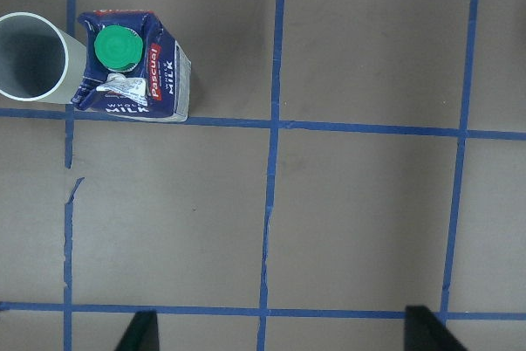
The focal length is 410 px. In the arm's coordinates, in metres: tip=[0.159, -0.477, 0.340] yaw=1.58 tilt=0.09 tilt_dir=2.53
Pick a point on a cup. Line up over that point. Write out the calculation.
Cup: at (32, 63)
Where the gripper would land: (245, 205)
Error right in the image ~ -0.245 m
Error up in the image ~ 0.175 m
Image right, in the arm's axes = (cos(yaw), sin(yaw)) = (cos(1.58), sin(1.58)) = (-0.009, 1.000)
Image up, in the arm's axes = (-sin(yaw), cos(yaw)) = (-1.000, -0.009)
Move = error right * image right + error up * image up = -0.245 * (-0.009, 1.000) + 0.175 * (-1.000, -0.009) = (-0.173, -0.247) m
New position = tip + move = (0.159, -0.477) + (-0.173, -0.247) = (-0.014, -0.724) m
Length of the move = sqrt((-0.173)**2 + (-0.247)**2) = 0.302 m
Already lined up (within 0.02 m)? 0.302 >= 0.02, so no
